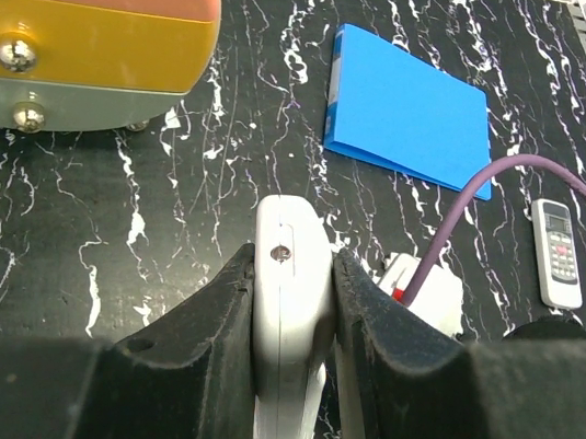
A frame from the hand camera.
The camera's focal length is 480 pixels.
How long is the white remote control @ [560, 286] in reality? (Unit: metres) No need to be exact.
~0.13 metres
